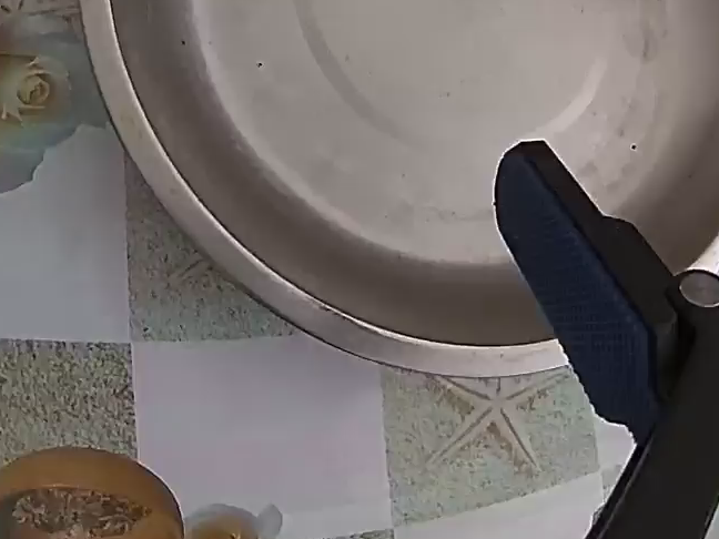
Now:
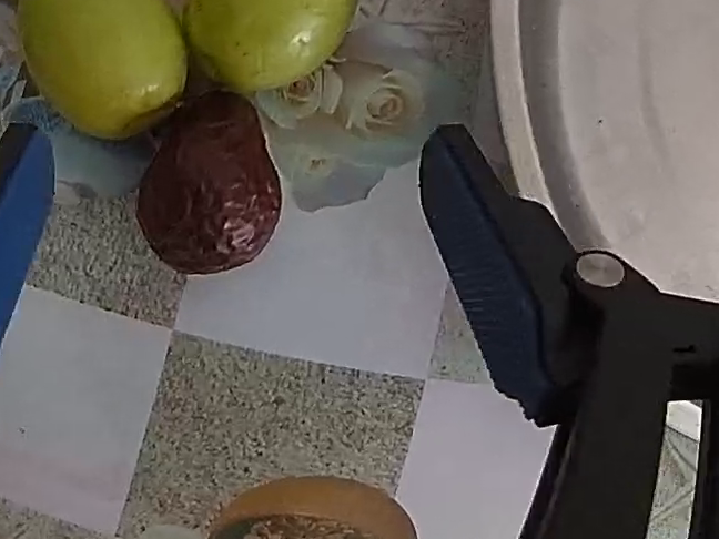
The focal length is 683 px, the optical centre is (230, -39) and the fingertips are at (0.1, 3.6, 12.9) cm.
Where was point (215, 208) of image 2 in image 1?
out of view
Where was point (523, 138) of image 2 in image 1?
[122, 99]
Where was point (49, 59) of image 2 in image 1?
out of view
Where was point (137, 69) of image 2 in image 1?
out of view
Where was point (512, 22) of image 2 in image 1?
out of view
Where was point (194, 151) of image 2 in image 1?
out of view
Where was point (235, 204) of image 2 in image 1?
out of view
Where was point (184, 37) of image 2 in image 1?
out of view
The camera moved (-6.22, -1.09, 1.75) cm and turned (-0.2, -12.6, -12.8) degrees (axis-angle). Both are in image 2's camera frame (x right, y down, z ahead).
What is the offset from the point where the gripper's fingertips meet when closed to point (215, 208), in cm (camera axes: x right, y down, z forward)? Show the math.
Match in image 1: out of view, so can't triangulate
Estimated depth ≈ 13.7 cm
Right of the camera ≈ -0.3 cm
Down from the camera ≈ 5.2 cm
From the fingertips = (right, down, depth) - fingertips = (-0.3, 5.2, 13.7) - (0.1, 3.6, 12.9) = (-0.4, 1.6, 0.8) cm
Between the fingers? maybe
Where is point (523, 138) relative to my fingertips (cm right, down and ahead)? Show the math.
Match in image 1: (122, 99)
Lens distortion: too large to triangulate
Estimated depth ≈ 13.8 cm
Right of the camera ≈ 6.5 cm
Down from the camera ≈ 3.9 cm
From the fingertips = (right, down, depth) - fingertips = (6.5, 3.9, 13.8) - (0.1, 3.6, 12.9) = (6.4, 0.3, 0.9) cm
Between the fingers? no
